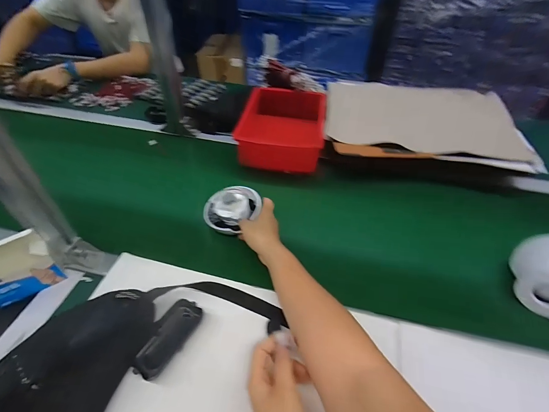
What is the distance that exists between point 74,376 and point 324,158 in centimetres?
70.5

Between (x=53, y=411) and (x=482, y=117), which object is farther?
(x=482, y=117)

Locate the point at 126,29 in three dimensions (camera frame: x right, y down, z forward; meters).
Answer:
(-0.616, -0.733, 1.226)

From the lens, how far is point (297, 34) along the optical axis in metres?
1.88

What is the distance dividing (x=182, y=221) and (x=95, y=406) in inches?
18.59

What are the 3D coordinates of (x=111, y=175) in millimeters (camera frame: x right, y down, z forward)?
(-347, -65, 627)

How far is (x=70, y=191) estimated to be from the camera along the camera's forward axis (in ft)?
1.82

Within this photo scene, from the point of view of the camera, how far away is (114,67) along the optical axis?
108.0 centimetres

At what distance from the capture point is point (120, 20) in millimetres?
1185

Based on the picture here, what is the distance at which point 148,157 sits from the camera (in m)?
0.70

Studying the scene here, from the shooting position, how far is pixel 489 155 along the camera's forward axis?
719mm

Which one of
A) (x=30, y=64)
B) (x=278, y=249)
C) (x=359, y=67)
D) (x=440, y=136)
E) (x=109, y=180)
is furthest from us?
(x=359, y=67)

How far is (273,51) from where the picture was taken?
1977mm

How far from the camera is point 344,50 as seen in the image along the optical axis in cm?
181.2

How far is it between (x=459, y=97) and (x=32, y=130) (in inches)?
41.61

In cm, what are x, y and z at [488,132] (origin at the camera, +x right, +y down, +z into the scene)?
(56.4, -19.4, 77.7)

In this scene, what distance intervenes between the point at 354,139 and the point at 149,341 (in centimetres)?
66.7

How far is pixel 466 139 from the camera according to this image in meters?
0.77

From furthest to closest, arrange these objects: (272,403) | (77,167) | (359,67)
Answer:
(359,67)
(77,167)
(272,403)

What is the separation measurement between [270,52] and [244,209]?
5.738 ft

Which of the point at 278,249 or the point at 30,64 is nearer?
the point at 278,249

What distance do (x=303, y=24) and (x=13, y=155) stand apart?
6.016ft

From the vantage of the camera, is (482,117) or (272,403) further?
(482,117)
